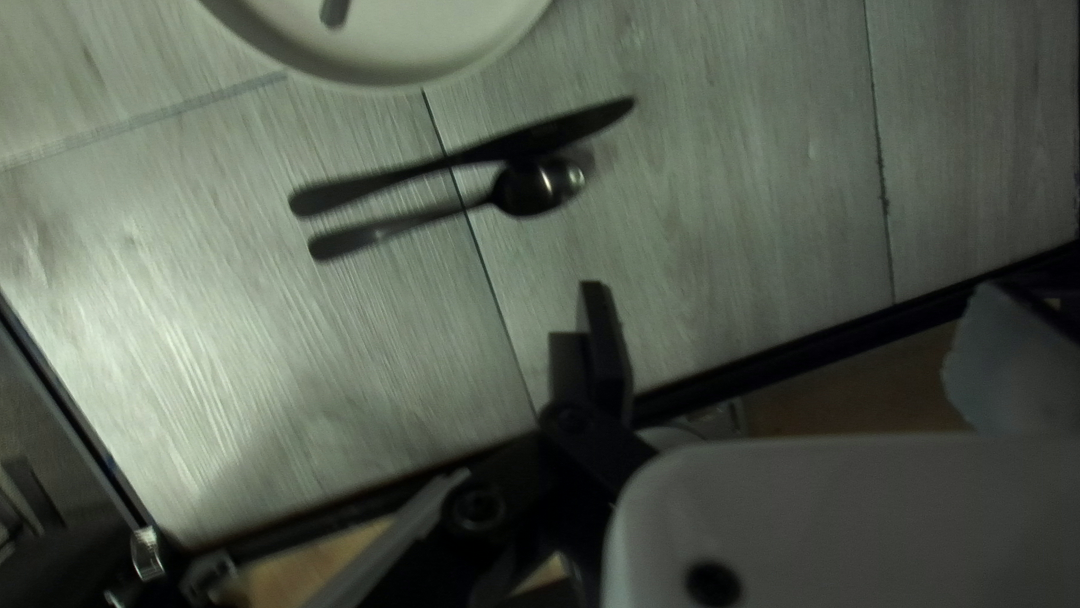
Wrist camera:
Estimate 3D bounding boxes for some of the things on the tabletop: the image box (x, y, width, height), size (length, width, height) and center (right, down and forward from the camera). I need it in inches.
1. metal spoon: [309, 158, 275, 103], [7.5, 1.3, 0.8], [-2.6, -2.5, 16.0] in

